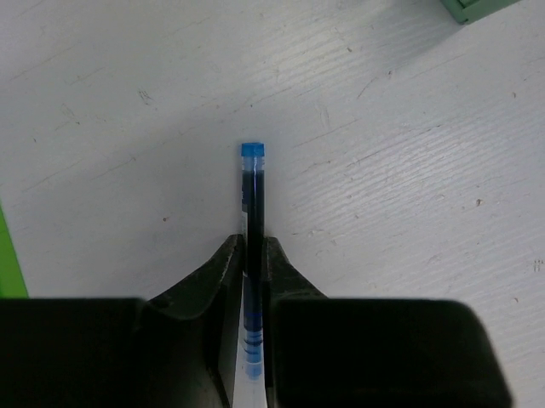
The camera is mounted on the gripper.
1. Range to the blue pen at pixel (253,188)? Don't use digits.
Fourteen centimetres
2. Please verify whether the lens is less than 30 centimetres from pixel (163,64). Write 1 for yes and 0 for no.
1
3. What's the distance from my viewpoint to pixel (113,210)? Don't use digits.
Fifteen centimetres
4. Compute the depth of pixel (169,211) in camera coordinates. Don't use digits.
Fifteen centimetres
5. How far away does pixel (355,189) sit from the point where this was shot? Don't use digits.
Fourteen centimetres
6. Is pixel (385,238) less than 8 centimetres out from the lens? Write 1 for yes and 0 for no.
0
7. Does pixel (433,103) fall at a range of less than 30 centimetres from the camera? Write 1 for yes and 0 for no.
1
